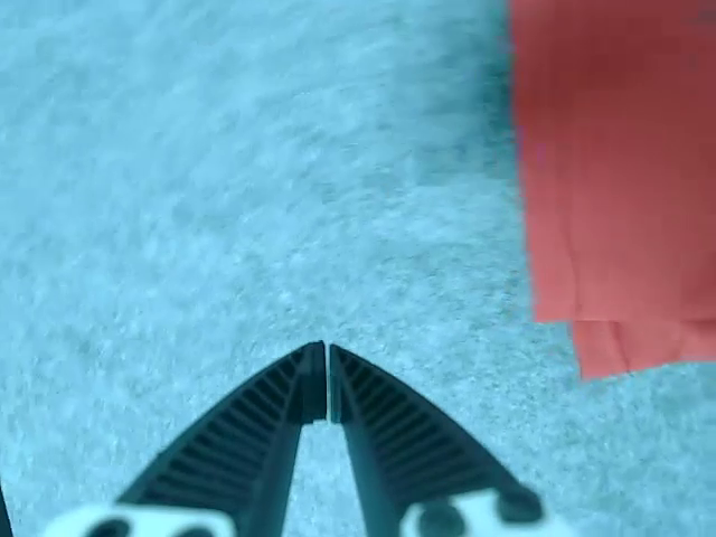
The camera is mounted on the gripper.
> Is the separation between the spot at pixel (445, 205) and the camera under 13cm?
no
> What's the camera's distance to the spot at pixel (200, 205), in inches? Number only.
10.3
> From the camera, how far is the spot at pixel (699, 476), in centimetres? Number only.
21.9
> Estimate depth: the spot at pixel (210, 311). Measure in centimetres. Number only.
27.2
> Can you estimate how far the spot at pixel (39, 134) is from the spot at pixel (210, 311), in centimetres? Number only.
13.8
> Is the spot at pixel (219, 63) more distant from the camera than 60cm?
no
